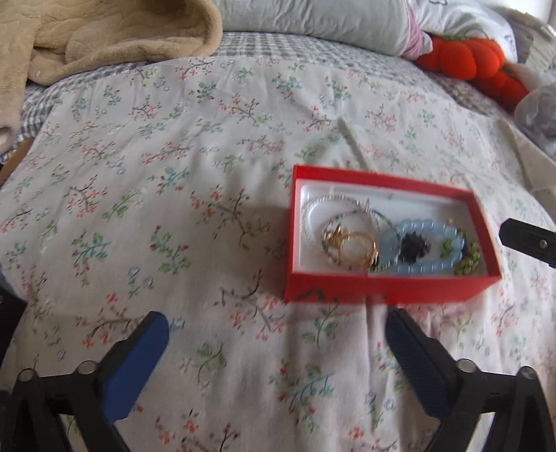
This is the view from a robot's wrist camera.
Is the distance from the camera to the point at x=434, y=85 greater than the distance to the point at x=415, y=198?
Yes
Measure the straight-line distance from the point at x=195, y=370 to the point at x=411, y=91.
519 mm
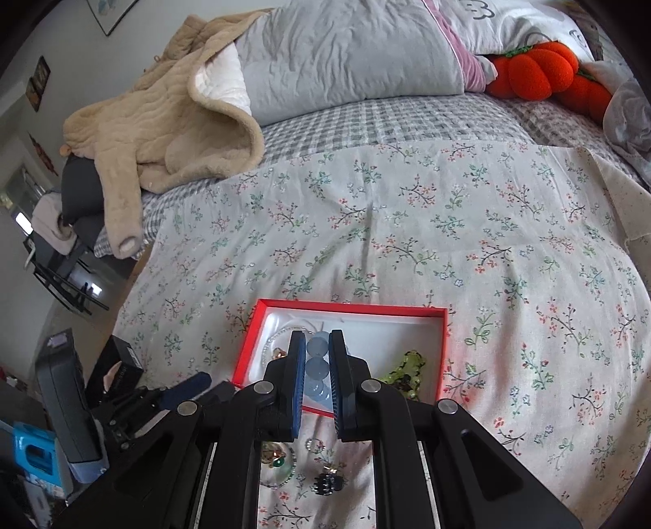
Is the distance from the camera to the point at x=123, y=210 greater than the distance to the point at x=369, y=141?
Yes
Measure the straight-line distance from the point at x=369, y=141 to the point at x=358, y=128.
77 mm
